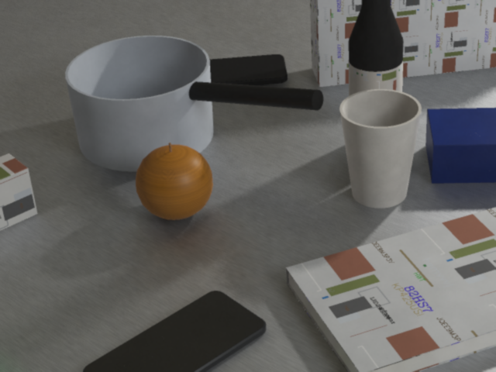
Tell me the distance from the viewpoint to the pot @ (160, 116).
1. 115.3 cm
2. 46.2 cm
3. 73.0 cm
1
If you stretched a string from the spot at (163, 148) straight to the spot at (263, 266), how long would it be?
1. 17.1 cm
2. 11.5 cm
1
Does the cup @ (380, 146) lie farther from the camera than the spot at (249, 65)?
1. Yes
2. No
2
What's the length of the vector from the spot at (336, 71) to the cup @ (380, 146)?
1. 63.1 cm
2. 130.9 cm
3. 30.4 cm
3
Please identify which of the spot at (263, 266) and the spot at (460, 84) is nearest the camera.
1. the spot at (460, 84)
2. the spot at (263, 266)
2
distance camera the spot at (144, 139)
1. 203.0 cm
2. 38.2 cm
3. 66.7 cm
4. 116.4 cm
4
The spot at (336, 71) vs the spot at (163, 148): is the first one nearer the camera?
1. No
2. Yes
1
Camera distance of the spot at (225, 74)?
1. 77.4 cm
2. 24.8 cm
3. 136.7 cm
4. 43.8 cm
3
